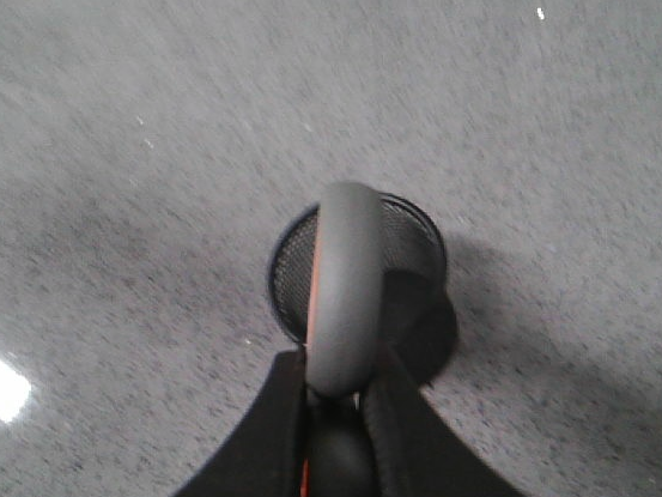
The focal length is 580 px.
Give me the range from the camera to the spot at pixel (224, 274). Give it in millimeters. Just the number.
420
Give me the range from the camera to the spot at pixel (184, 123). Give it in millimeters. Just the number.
500
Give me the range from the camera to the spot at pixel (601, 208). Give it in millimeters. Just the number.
367
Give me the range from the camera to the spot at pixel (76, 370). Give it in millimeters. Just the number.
417
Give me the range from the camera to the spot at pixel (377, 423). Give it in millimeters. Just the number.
87
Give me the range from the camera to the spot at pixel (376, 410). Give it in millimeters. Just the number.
90
